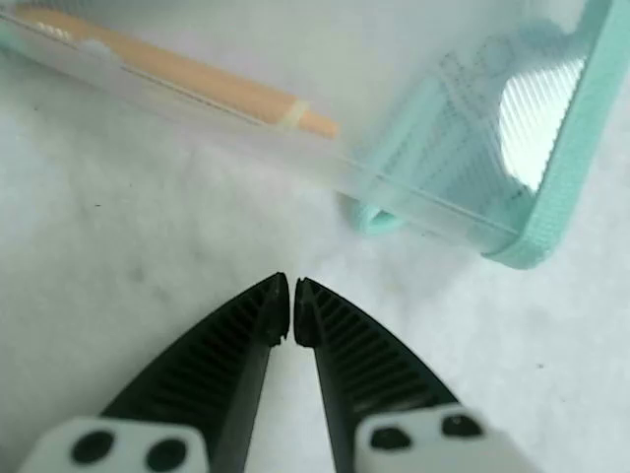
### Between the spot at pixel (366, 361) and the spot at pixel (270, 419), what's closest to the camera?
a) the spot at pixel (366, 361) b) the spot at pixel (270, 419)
a)

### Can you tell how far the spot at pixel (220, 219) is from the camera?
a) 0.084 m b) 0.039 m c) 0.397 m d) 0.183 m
d)

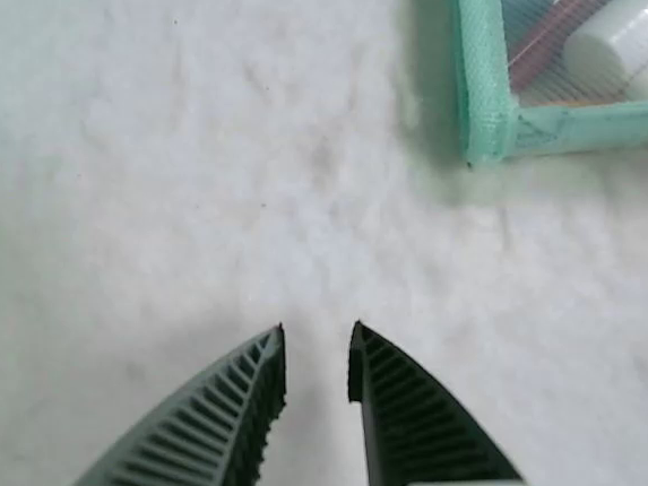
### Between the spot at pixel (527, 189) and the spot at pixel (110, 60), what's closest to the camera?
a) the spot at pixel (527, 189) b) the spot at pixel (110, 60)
a)

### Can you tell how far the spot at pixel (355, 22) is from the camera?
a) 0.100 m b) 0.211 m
b)

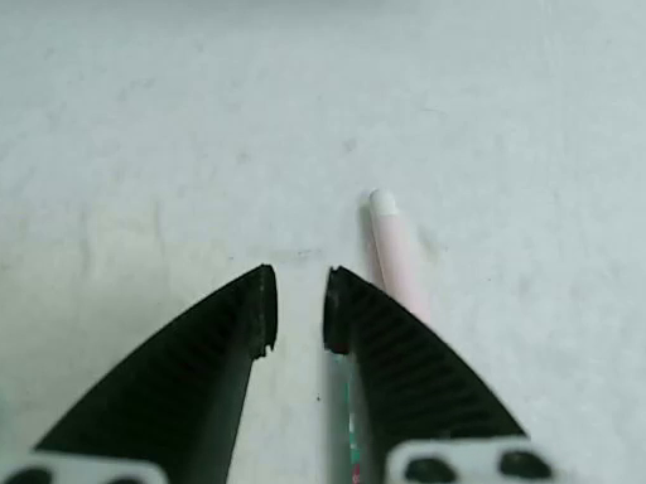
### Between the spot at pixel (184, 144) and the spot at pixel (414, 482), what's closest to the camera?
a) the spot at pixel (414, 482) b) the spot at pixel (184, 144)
a)

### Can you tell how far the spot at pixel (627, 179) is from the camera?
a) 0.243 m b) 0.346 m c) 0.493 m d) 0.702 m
b)

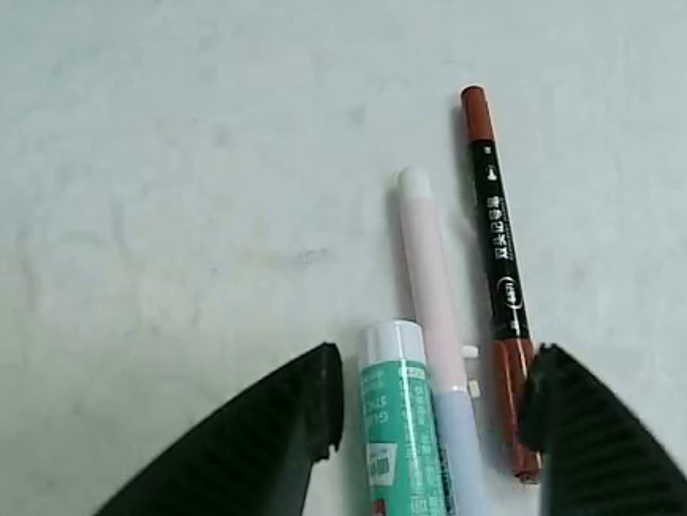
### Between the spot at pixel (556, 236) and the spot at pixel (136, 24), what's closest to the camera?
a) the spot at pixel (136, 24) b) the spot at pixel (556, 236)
b)

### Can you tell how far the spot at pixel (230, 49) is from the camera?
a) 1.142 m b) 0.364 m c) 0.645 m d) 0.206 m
b)

